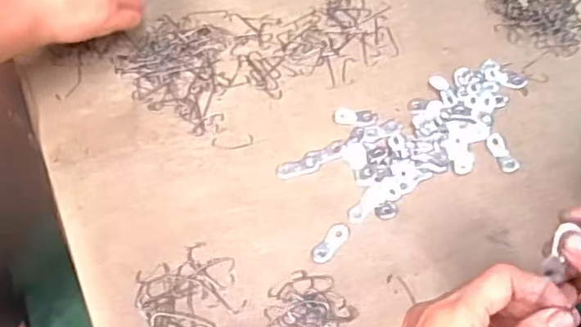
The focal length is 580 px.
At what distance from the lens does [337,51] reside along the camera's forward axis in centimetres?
57.7

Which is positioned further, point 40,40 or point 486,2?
point 486,2

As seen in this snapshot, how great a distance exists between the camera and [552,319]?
27.7cm

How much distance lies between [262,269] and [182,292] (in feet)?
0.221

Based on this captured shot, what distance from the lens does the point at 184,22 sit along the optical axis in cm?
60.1

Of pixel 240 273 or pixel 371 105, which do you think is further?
pixel 371 105

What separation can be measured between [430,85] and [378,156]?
0.096 meters

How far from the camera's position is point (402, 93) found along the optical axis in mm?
551

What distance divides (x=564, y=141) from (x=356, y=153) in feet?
0.609

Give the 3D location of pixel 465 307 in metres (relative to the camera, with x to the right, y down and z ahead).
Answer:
(0.083, 0.069, 0.274)

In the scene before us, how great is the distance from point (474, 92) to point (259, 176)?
215mm

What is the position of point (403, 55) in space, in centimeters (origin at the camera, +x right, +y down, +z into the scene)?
(11.2, -10.7, 57.1)

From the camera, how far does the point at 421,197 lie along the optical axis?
497mm

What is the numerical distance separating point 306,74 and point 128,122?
0.178 m

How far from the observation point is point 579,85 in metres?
0.546

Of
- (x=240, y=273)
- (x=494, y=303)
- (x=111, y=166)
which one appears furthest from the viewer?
(x=111, y=166)

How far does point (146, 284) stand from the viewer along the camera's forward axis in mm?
471

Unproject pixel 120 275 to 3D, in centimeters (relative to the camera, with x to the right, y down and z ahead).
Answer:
(-13.9, 9.2, 47.4)

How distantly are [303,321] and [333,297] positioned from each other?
1.19 inches

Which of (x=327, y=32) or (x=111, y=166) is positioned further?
(x=327, y=32)

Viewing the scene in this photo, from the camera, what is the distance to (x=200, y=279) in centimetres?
47.2

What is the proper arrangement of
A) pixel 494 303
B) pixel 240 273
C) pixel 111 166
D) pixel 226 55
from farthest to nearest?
pixel 226 55, pixel 111 166, pixel 240 273, pixel 494 303

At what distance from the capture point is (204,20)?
60.2 cm
